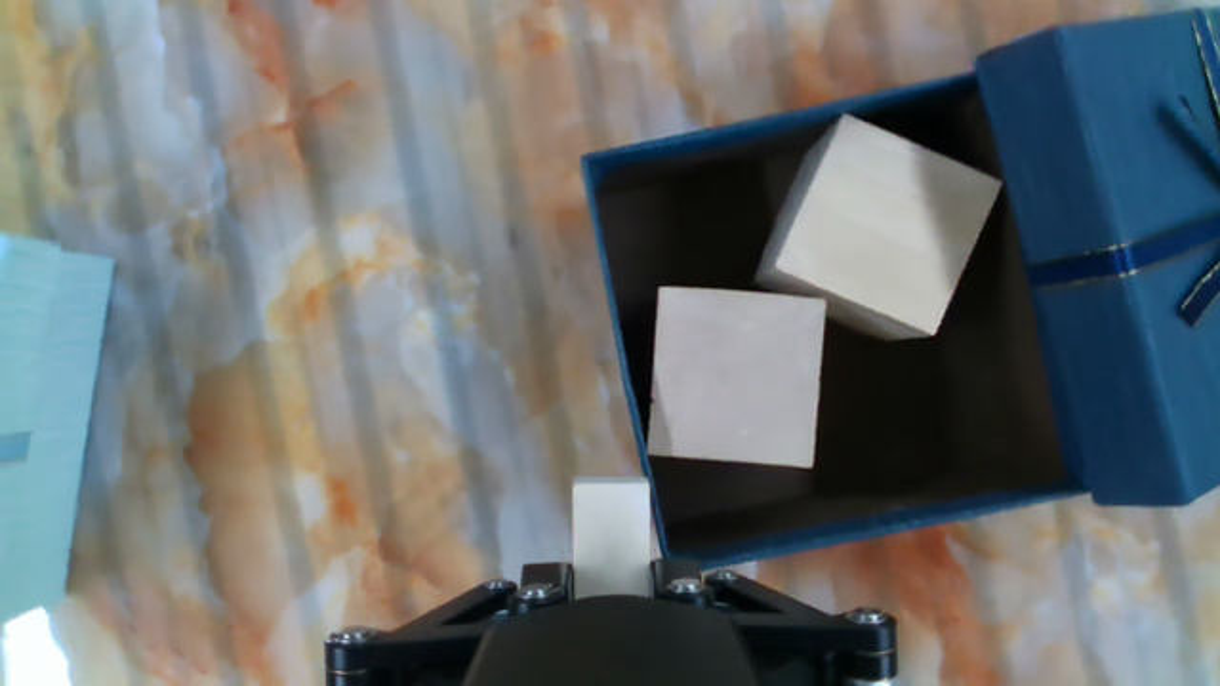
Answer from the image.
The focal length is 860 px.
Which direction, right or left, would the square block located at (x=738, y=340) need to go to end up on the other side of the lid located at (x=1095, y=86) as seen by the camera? right
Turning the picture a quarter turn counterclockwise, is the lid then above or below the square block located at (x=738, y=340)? above
